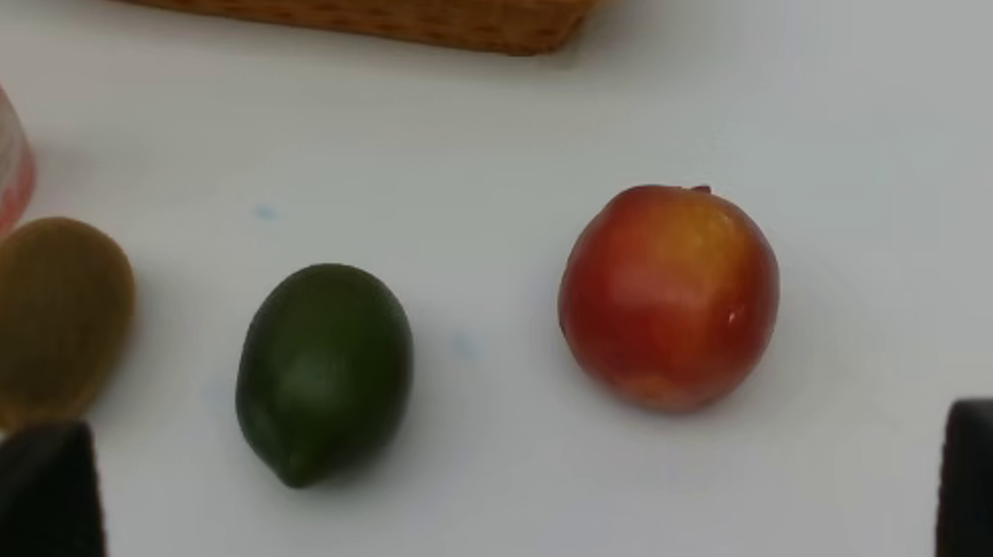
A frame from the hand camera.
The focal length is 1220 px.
Does reaching the red fruit mean moving the hand left or right?
(A) left
(B) right
(B)
With 100 millimetres more along my pointing direction, would I still be short of the kiwi near (x=35, y=331)?
(A) No
(B) Yes
(B)
Does the kiwi near (x=35, y=331) lie left or right of the jaws?
(A) right
(B) left
(B)
how far do the fingers have to go forward to get to the red fruit
(A) 62 millimetres
(B) 125 millimetres
(C) 31 millimetres
(D) 254 millimetres
(D)
